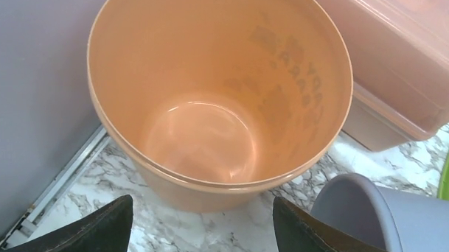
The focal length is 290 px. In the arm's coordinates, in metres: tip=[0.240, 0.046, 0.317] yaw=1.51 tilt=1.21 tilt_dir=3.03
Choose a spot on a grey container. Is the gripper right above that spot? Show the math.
Grey container: at (399, 222)
Where the gripper would land: (183, 244)
Error right in the picture ≈ 0.176 m
Error up in the picture ≈ 0.003 m
Picture right, in the arm's axes = (cos(yaw), sin(yaw)) = (cos(1.51), sin(1.51)) = (0.061, 0.998)
Picture up, in the arm's axes = (-sin(yaw), cos(yaw)) = (-0.998, 0.061)
Move = error right * picture right + error up * picture up = 0.176 * (0.061, 0.998) + 0.003 * (-0.998, 0.061) = (0.008, 0.176) m
Target = tip + move = (0.240, 0.046) + (0.008, 0.176) = (0.248, 0.222) m
Distance to move = sqrt(0.008^2 + 0.176^2) = 0.176 m
Lined up (within 0.02 m)? 0.176 >= 0.02, so no
